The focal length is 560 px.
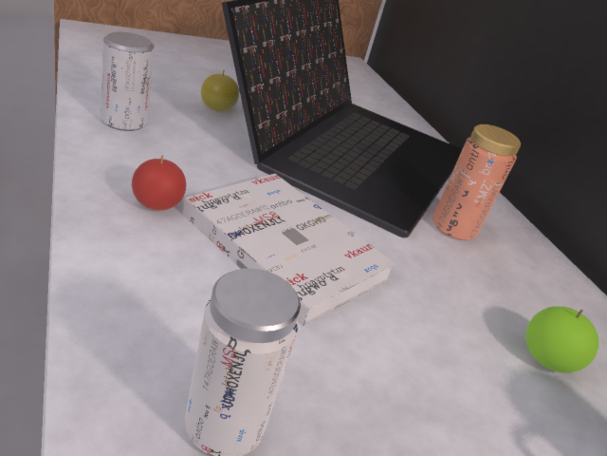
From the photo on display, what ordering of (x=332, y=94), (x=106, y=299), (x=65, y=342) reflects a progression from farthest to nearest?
(x=332, y=94) → (x=106, y=299) → (x=65, y=342)

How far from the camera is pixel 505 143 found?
0.688 meters

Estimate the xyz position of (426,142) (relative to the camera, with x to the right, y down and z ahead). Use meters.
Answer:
(0.217, -0.152, 0.993)

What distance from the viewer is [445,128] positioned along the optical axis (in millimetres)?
1108

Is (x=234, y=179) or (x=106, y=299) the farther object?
(x=234, y=179)

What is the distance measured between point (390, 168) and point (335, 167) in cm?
9.7

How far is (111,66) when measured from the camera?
0.742 meters

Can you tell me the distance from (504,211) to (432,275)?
0.838ft

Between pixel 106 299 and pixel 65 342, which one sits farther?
pixel 106 299

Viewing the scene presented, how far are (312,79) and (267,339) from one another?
2.126ft

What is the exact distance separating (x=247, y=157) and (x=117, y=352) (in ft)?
1.335

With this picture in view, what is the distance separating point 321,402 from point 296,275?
0.141m

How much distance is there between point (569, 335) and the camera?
1.832 ft

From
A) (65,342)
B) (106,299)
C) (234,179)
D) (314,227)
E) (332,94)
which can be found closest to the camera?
(65,342)

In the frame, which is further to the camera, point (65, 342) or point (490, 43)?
point (490, 43)

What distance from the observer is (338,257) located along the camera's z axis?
0.627 meters

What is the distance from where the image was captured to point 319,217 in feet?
2.254

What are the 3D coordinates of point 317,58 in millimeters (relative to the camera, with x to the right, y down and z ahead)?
(23, -281, 931)

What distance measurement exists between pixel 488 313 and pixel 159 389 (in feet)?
1.265

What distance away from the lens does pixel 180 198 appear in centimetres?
64.9

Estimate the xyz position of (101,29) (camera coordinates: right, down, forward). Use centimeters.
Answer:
(-40.0, -39.3, 110.5)

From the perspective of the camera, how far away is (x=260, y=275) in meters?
0.386

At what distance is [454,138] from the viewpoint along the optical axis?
1081 millimetres
